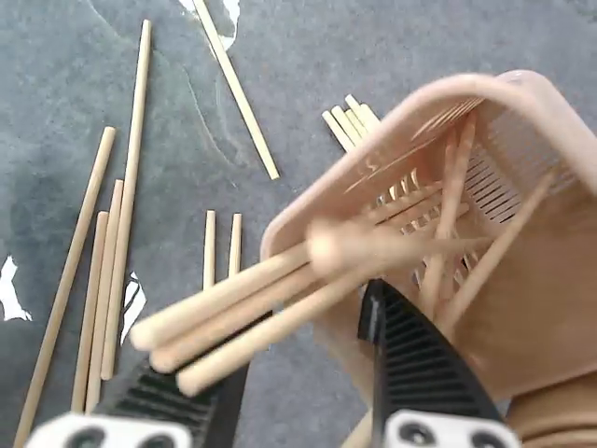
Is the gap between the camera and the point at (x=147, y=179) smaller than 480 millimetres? yes
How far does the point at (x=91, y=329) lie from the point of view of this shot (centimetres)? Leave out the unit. 22.2
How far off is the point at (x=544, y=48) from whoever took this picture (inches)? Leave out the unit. 10.2
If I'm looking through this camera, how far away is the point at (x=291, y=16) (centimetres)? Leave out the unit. 25.4
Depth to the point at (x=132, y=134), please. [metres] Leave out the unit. 0.240
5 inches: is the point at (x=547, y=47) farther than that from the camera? yes
